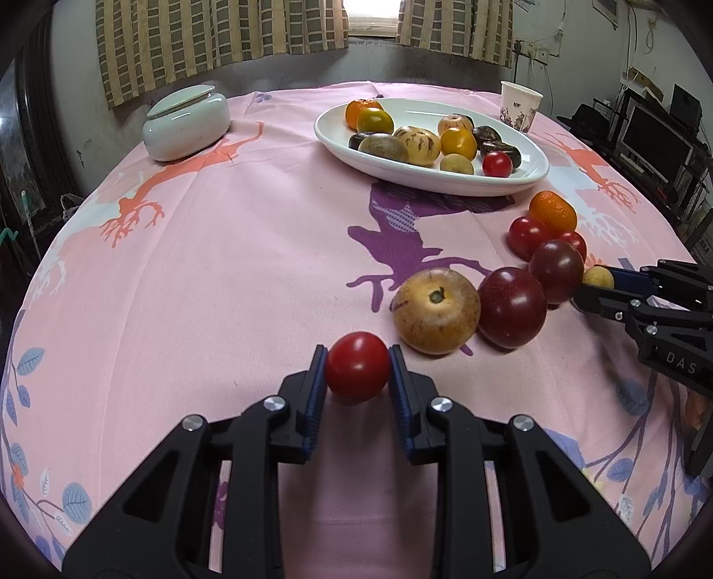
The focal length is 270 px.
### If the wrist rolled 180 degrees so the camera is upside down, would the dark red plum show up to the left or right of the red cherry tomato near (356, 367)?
left

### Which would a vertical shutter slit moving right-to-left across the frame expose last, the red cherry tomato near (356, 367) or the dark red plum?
the red cherry tomato

